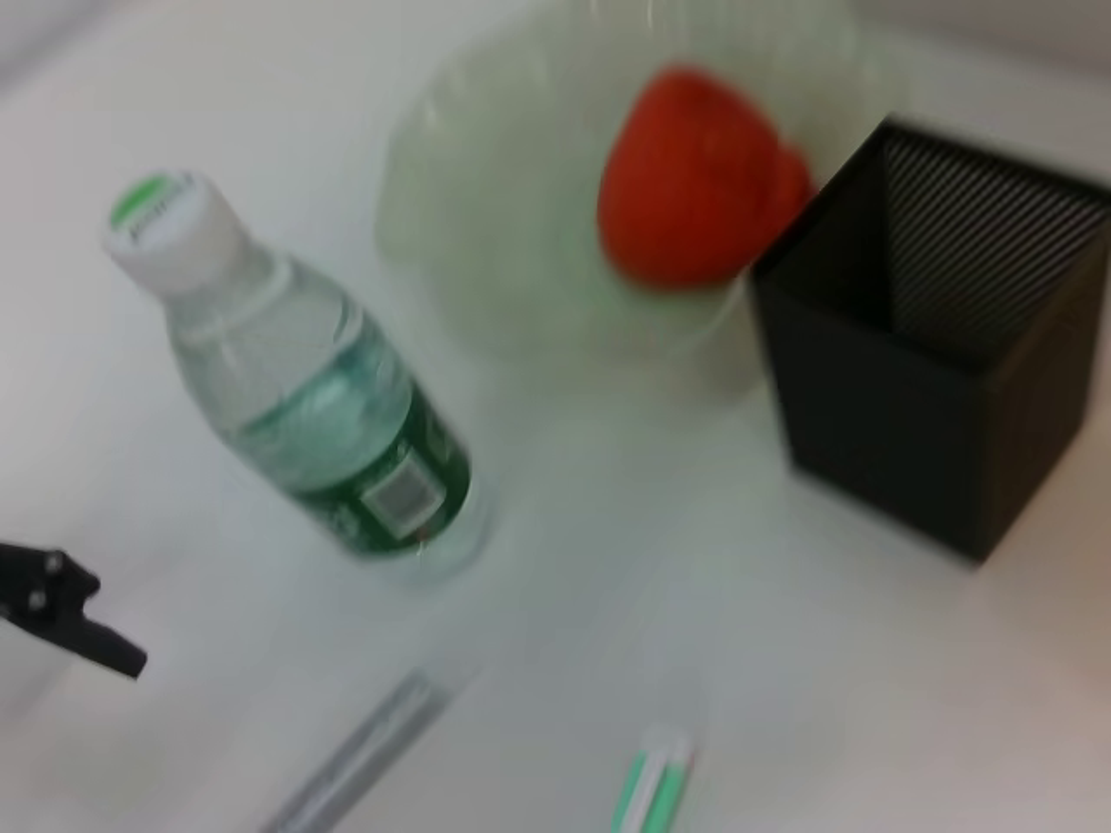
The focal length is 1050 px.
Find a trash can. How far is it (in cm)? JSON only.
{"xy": [931, 294], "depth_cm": 35.9}
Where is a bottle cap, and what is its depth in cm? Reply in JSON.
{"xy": [176, 235], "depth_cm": 27.4}
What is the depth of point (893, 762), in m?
0.315
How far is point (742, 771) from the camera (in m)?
0.326
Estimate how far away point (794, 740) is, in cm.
32.7
